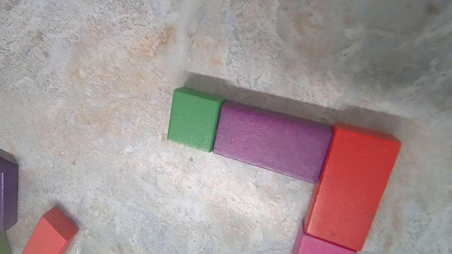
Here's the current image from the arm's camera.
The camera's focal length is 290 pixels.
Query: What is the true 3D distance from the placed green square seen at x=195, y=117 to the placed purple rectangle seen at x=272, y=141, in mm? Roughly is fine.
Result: 46 mm
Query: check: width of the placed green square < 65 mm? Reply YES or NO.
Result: YES.
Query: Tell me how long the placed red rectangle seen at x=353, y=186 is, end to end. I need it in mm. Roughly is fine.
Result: Around 62 mm long.
